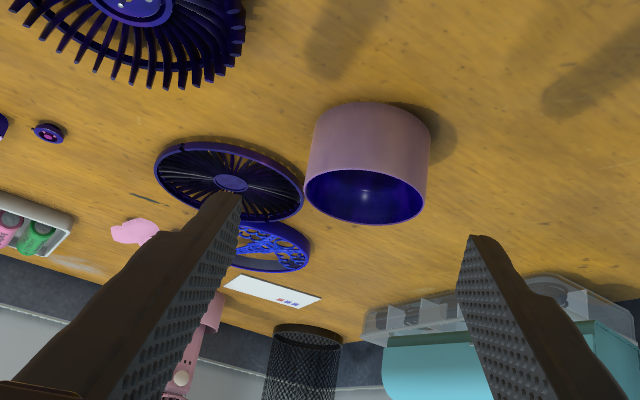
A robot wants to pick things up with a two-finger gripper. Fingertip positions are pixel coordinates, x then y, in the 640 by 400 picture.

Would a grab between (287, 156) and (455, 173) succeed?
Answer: Yes

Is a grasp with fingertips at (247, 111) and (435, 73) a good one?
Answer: No

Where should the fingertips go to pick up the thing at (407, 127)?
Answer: [[290, 139], [452, 160]]

